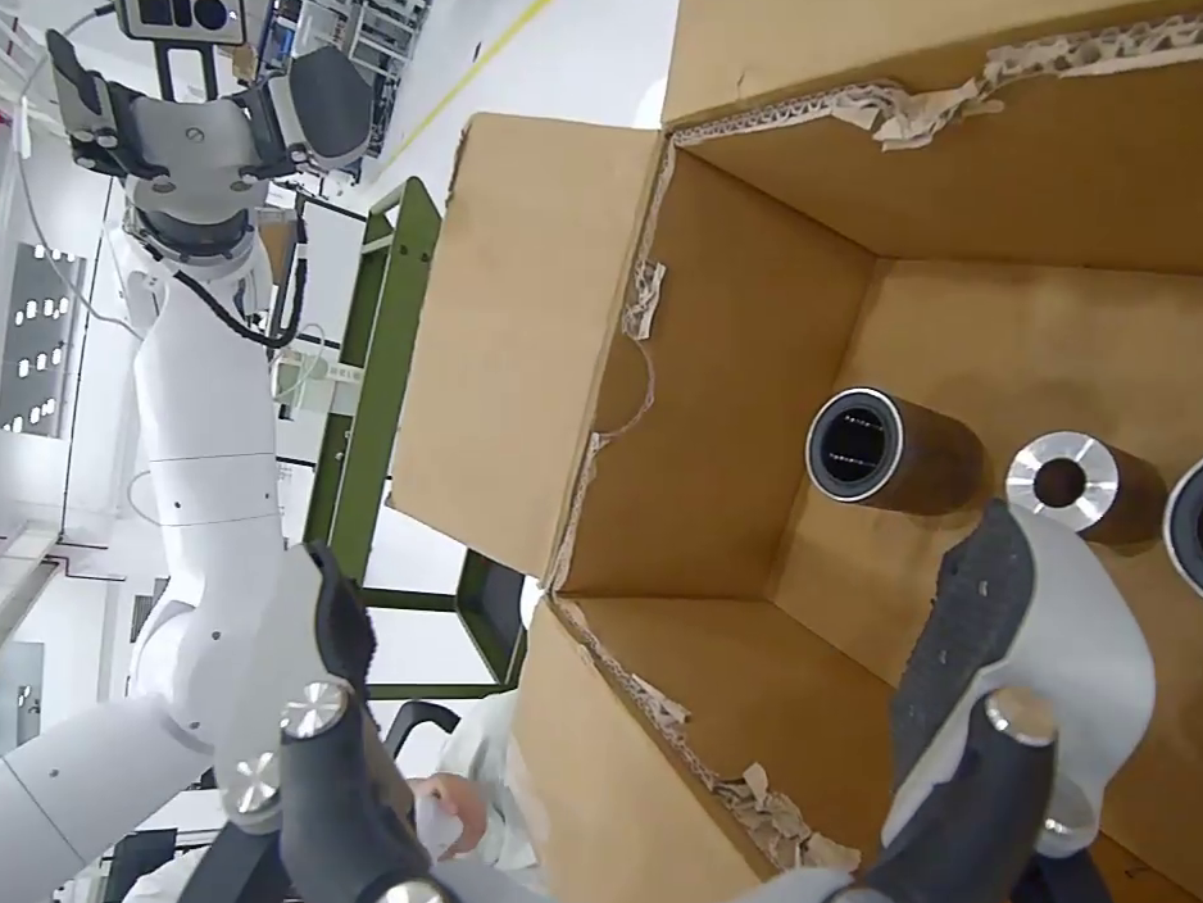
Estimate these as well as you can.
> What's the span of the dark hollow metal cylinder at (897, 443) along its longest direction? A rough figure will do.
0.08 m
> Is the width of the dark hollow metal cylinder at (897, 443) above 0.1 m?
Nope
> Give the depth of the dark hollow metal cylinder at (897, 443) relative to the camera. A rough figure will do.
0.25 m
